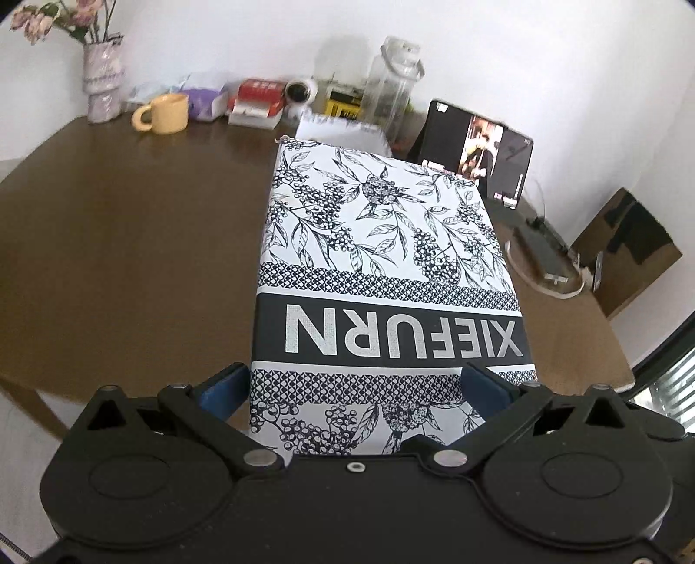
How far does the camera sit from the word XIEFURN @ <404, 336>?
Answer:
14.1 cm
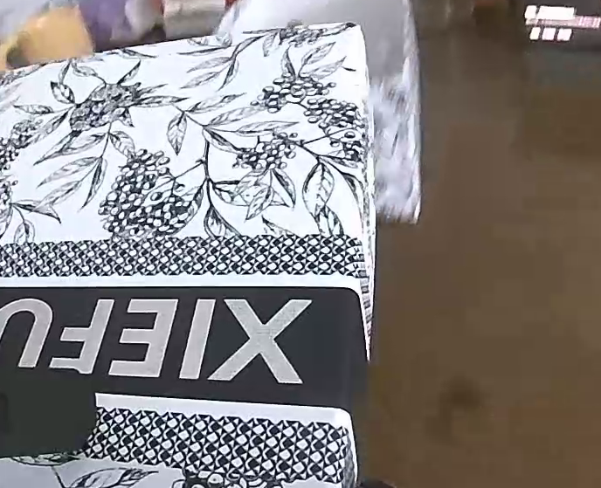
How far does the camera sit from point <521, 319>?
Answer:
30.8 cm
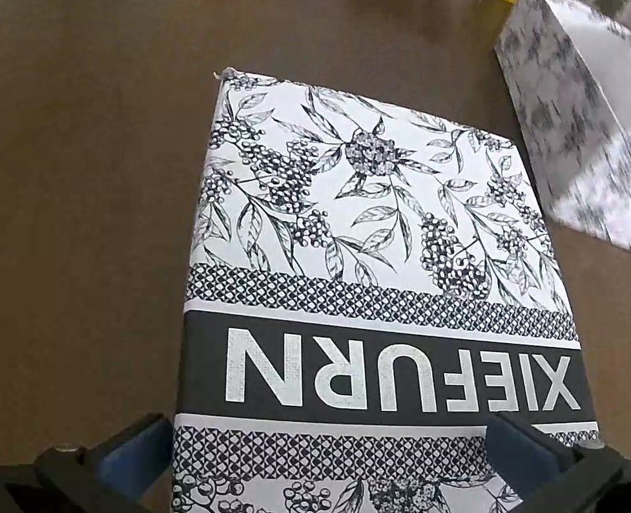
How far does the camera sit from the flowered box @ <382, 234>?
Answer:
16.3 cm
